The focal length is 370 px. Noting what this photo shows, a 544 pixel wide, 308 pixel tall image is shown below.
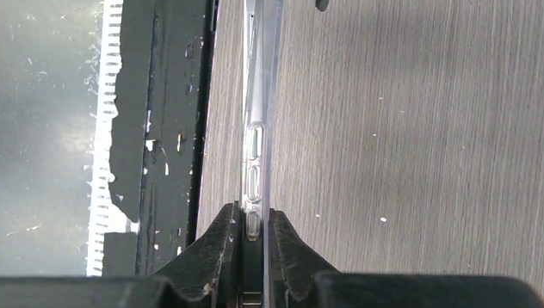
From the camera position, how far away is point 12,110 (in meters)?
0.459

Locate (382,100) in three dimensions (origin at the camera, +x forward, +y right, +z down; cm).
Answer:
(35.6, 10.4, -5.0)

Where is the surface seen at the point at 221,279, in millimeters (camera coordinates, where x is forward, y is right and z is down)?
(80, -11, 27)

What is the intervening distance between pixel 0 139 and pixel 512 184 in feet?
1.889

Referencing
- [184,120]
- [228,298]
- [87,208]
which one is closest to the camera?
[228,298]

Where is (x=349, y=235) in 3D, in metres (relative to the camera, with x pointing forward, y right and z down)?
(0.362, 0.075, 0.080)

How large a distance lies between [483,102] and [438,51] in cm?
6.1

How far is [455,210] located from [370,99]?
0.420 ft

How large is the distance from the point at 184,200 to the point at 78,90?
0.185 m

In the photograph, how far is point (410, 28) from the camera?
1.152ft

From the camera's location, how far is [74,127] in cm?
43.7

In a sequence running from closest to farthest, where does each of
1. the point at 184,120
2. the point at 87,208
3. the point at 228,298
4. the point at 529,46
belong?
1. the point at 228,298
2. the point at 529,46
3. the point at 184,120
4. the point at 87,208

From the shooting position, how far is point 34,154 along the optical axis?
17.75 inches

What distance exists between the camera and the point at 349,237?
361 millimetres

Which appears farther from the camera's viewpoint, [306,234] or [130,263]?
[130,263]

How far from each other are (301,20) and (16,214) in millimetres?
418

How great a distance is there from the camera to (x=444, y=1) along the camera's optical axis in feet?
1.130

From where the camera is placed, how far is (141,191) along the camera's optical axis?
1.362 ft

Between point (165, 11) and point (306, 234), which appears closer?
point (306, 234)

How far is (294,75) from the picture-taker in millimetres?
377

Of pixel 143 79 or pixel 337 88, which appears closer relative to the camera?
pixel 337 88

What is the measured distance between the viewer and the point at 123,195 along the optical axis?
42.0cm

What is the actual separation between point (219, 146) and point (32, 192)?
25.5 cm
